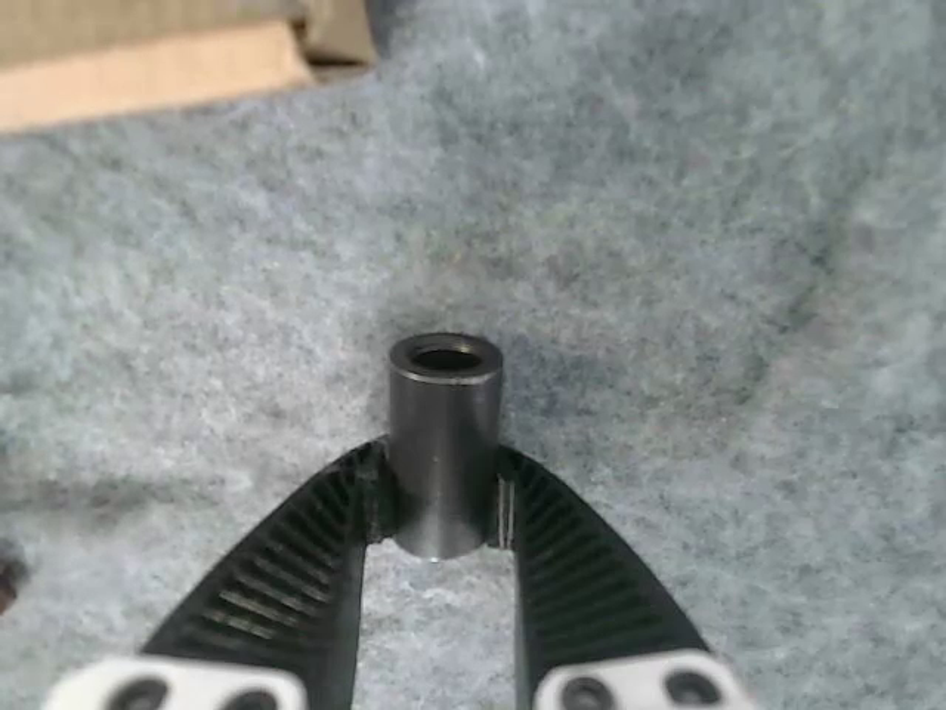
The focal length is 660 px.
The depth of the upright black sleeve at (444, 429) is 10 centimetres.
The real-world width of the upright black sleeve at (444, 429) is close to 2 centimetres.
